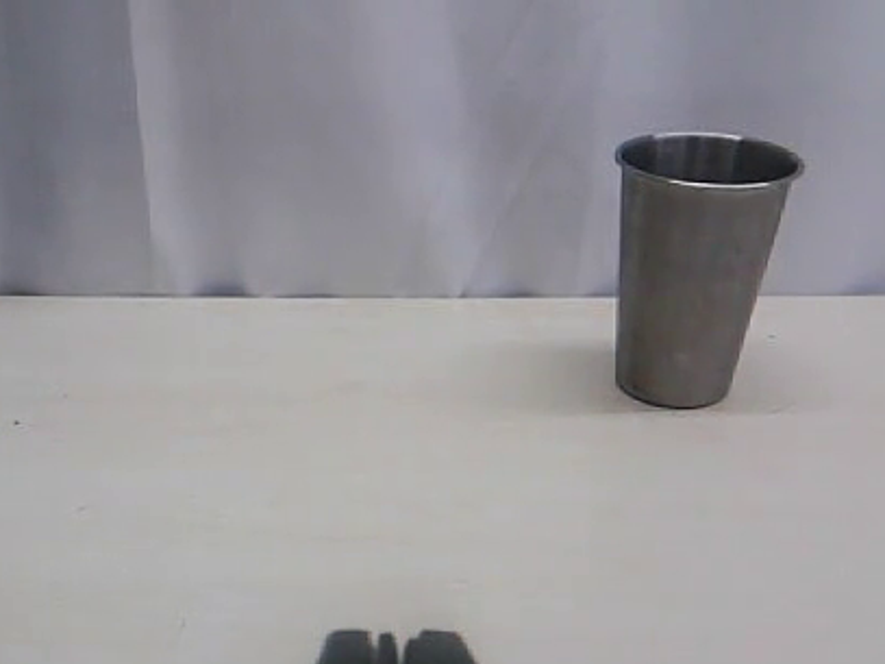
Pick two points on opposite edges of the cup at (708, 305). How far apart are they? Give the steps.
Physical size ≈ 13.9 cm
Opposite edges: (708, 133), (708, 403)
Apparent size = 403 - 133 = 270 px
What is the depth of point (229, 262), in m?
0.672
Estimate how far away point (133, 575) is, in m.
0.442
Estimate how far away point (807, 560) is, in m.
0.452
